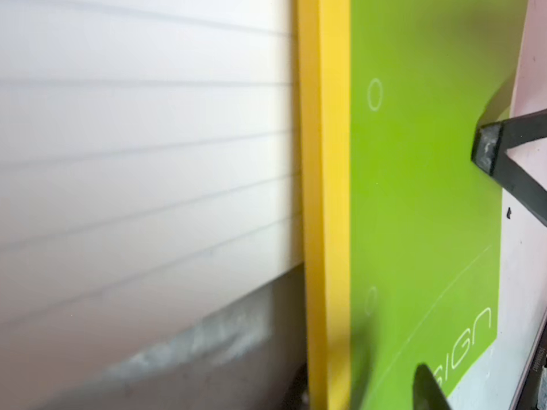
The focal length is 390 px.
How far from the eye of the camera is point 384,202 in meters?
0.097

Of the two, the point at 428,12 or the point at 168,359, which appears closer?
the point at 168,359

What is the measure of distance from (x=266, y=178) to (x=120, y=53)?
0.031 metres

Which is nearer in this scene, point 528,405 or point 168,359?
point 168,359

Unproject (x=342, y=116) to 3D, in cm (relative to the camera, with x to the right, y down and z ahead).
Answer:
(1.4, -1.7, 7.5)

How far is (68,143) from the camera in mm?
54

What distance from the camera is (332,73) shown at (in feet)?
0.231

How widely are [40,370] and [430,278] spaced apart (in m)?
0.107

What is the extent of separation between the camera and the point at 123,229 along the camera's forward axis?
61 millimetres

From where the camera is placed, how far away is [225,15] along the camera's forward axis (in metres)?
0.061

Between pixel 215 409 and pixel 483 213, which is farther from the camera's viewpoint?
pixel 483 213

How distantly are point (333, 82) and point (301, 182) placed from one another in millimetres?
21

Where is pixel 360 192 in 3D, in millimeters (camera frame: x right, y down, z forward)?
(21, -3, 88)

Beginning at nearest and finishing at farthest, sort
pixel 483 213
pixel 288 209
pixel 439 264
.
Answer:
pixel 288 209, pixel 439 264, pixel 483 213

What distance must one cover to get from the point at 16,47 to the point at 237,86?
0.028 metres

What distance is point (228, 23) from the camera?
6.2 cm

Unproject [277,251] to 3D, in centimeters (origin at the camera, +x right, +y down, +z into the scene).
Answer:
(0.2, 0.9, 8.1)

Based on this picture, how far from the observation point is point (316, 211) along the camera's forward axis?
7.7 cm

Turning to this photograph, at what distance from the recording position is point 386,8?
0.082 m

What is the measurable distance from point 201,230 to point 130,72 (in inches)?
1.00

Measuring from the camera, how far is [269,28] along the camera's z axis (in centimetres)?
6.7

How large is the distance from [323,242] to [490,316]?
0.568 ft

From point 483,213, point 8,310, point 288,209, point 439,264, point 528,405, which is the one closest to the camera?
point 8,310
